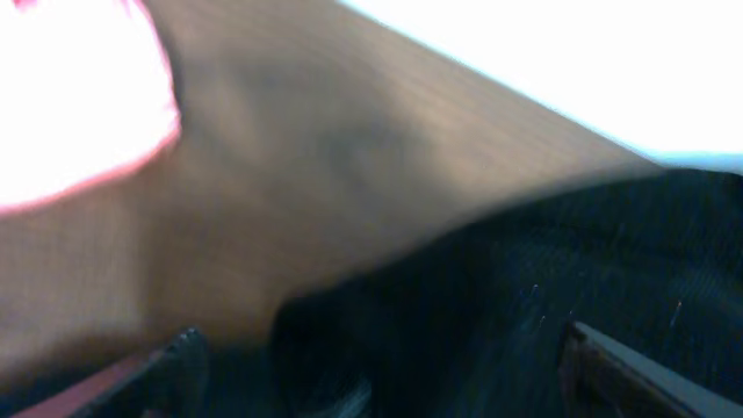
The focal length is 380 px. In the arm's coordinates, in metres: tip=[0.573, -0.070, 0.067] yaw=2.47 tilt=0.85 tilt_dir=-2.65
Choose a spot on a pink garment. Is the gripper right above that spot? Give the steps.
Pink garment: at (91, 115)
Going straight down, the gripper lands at: (300, 336)
Offset right in the picture ~ -0.088 m
Offset up in the picture ~ 0.079 m
Picture right, in the arm's axes = (cos(yaw), sin(yaw)) = (cos(2.47), sin(2.47)) = (-0.783, 0.622)
Picture up, in the arm's axes = (-sin(yaw), cos(yaw)) = (-0.622, -0.783)
Move = offset right * picture right + offset up * picture up = -0.088 * (-0.783, 0.622) + 0.079 * (-0.622, -0.783) = (0.020, -0.117) m
Target = tip + move = (0.573, -0.070) + (0.020, -0.117) = (0.593, -0.187) m
Distance to move = sqrt(0.020**2 + (-0.117)**2) = 0.119 m
Lined up (within 0.02 m)? 0.119 >= 0.02, so no
